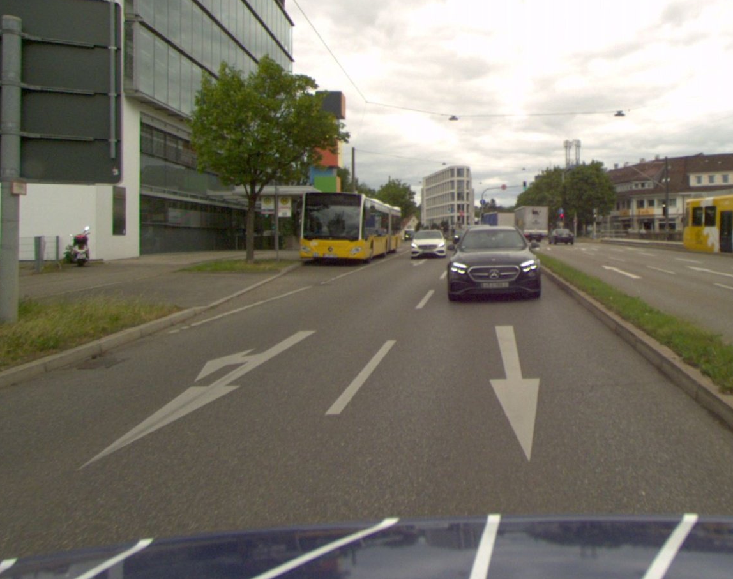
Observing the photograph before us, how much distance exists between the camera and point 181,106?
30358mm

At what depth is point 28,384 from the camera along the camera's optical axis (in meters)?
7.34

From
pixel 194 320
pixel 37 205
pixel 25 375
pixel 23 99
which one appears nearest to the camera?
pixel 25 375

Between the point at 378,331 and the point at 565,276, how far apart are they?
6711 millimetres

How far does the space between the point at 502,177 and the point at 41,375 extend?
5838 centimetres

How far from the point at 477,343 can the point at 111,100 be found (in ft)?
23.4

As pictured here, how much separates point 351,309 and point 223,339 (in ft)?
10.3

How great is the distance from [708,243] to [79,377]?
3157 cm

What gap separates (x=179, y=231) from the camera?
3235 centimetres

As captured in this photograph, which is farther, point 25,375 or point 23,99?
point 23,99

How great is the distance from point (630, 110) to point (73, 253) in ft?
80.5

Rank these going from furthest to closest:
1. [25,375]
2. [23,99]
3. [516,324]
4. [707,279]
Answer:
[707,279] > [23,99] > [516,324] > [25,375]

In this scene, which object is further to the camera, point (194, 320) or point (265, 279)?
point (265, 279)

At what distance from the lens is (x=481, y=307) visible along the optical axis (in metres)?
11.5

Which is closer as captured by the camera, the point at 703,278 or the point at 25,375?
the point at 25,375

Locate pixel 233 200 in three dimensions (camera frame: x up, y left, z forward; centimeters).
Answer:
(613, 824, 4125)

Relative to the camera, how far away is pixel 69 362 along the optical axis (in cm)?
816

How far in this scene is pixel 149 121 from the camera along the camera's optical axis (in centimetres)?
2836

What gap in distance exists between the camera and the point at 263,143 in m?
20.2

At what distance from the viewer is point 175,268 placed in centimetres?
2269

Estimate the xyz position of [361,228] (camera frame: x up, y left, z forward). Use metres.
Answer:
(2.65, -0.06, 25.15)

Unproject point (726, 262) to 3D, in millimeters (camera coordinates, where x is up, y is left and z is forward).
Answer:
(1035, -15462, 22259)

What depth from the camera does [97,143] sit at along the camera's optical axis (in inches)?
408
